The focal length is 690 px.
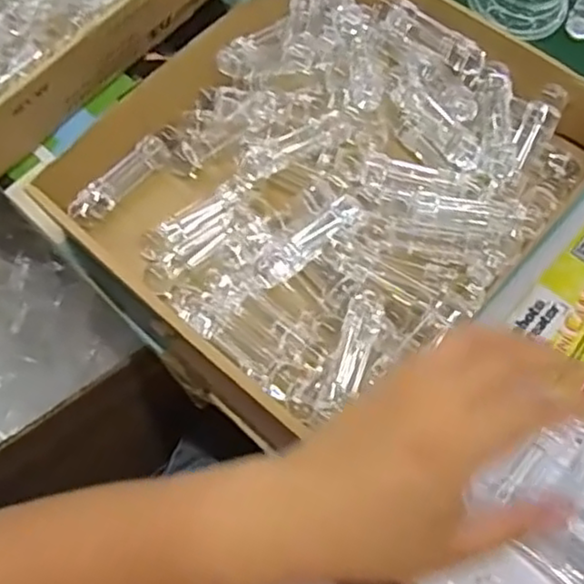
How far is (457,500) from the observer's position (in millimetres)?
264

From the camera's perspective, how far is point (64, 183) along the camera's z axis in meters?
0.479

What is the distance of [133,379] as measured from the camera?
22.60 inches

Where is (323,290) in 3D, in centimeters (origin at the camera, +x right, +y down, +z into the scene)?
(2.1, -0.1, 44.8)

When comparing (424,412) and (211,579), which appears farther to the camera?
(211,579)

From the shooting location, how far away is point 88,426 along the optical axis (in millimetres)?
591

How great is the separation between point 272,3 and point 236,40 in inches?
1.79

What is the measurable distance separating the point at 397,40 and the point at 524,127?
127 millimetres

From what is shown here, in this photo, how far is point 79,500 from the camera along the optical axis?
0.339 metres

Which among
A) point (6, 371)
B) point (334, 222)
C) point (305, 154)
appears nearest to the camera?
point (334, 222)

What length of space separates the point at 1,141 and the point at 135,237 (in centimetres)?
12.2

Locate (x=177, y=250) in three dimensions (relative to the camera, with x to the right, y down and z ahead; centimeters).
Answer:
(-7.7, -2.9, 47.0)

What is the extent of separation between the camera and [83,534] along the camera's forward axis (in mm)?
328

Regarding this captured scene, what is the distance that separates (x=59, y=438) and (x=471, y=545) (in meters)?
0.401

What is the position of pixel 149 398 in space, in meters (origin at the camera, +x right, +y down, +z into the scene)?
(-0.124, 0.092, 0.617)

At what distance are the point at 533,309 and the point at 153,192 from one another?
10.98 inches

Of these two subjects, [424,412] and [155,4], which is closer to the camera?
[424,412]

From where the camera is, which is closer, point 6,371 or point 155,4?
point 155,4

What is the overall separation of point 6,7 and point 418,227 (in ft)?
1.213

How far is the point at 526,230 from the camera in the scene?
16.64 inches

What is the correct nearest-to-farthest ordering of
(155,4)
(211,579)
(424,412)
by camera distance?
(424,412) < (211,579) < (155,4)

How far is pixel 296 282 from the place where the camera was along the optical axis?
45.0cm

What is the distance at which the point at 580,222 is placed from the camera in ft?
1.518
